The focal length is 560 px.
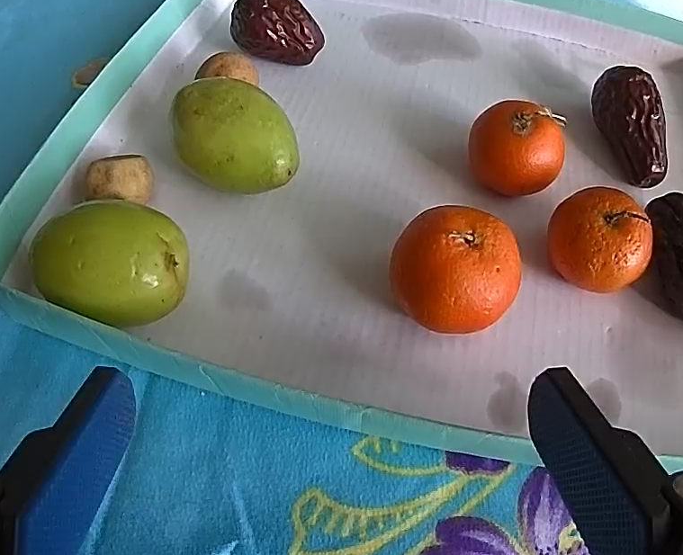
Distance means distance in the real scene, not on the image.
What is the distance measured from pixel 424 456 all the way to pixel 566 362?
5.5 centimetres

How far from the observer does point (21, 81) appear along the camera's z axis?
247mm

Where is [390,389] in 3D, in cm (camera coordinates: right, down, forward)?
(1.4, 3.4, 16.2)

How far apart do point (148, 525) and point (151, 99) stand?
0.589ft

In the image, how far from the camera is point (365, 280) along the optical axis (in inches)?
7.16

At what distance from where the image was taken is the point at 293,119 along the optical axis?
22.3cm

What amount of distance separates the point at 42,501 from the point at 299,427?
0.304 feet

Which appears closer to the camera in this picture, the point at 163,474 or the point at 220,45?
the point at 163,474

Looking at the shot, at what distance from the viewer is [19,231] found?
169mm

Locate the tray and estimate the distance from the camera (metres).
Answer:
(510,443), 0.129 metres

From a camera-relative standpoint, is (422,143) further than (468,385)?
Yes

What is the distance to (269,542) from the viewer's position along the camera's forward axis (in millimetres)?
136

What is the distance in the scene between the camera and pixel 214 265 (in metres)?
0.184

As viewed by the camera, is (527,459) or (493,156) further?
(493,156)

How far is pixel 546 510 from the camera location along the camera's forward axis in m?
0.142

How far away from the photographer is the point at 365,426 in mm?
143

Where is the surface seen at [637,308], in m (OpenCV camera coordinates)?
(0.104, 0.013, 0.175)

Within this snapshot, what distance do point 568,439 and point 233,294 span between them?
117mm
